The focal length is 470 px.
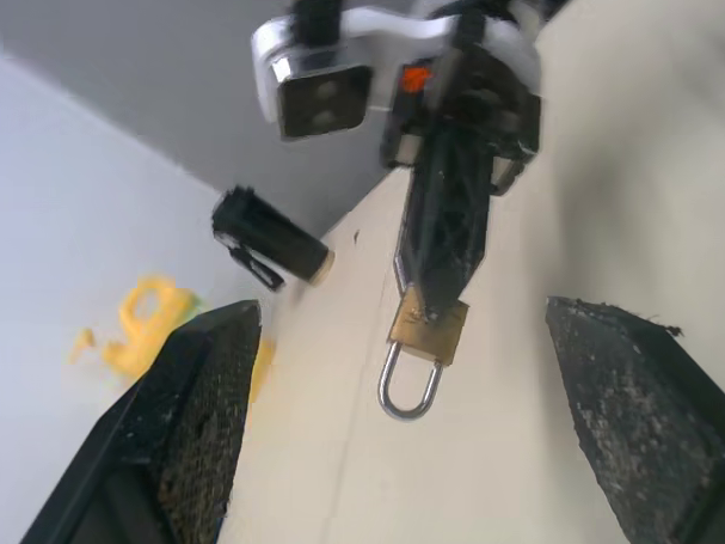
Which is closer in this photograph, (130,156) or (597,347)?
(597,347)

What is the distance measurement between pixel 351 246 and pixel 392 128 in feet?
1.604

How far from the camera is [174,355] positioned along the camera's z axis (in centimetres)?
7.0

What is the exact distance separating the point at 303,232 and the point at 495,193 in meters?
0.476

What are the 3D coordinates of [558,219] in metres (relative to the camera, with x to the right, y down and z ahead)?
(0.128, -0.034, 0.305)

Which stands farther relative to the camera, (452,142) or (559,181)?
(559,181)

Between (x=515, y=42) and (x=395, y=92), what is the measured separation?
0.057 m

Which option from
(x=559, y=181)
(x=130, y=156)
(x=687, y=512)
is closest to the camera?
(x=687, y=512)

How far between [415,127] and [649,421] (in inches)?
5.46

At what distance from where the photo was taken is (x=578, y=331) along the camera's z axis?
0.285ft

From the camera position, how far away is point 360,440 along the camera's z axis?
13.84 inches

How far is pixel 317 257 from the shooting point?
0.662 m

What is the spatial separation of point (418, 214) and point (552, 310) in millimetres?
74

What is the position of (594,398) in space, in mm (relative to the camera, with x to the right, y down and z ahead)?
(41, 22, 82)

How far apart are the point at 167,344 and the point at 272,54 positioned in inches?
5.41

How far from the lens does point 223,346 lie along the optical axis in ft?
0.257

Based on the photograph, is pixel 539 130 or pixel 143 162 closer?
pixel 539 130

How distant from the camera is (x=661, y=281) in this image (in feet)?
0.718

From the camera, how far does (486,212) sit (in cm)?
16.8

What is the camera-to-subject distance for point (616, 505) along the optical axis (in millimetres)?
76

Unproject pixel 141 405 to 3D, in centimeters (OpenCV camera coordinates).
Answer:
(-2.9, 1.8, 6.3)

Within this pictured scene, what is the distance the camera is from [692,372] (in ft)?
0.214

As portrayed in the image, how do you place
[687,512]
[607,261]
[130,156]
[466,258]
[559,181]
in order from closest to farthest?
[687,512], [466,258], [607,261], [559,181], [130,156]
